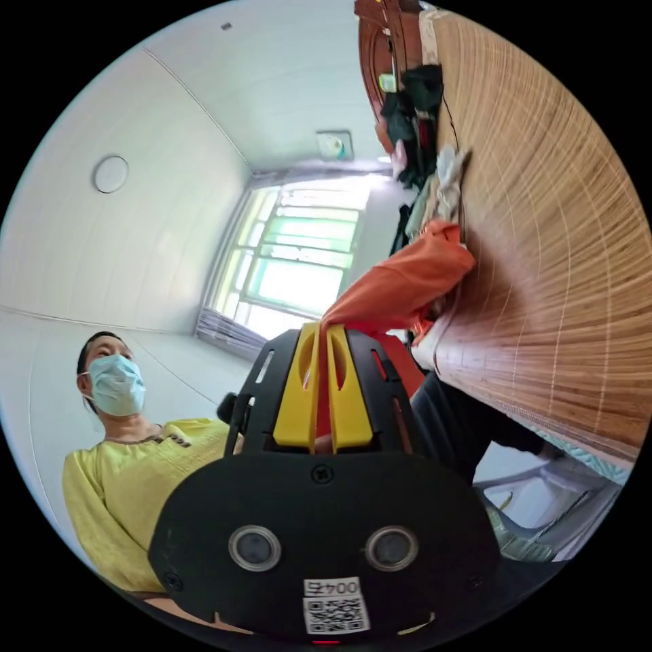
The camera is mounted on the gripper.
Q1. What is the distance between the camera and pixel x=282, y=269? [meters] Number only.
A1. 2.92

Q2. Is distance camera to pixel x=257, y=295 smaller than 6.6 m?
A2. Yes.

Q3. How far from the camera would you say pixel x=348, y=208 is? [meters] Number only.
A3. 2.71

Q4. what's the real distance pixel x=248, y=286 to pixel x=257, y=295
[meters] Number only.
A4. 0.24

Q5. distance pixel x=282, y=269 and pixel x=313, y=301
[meters] Number only.
A5. 0.78

Q6. Depth to pixel x=388, y=200, please. [meters] Number only.
A6. 2.40

Q7. Is pixel x=248, y=286 more distant from the camera than 1 m?
A7. Yes.

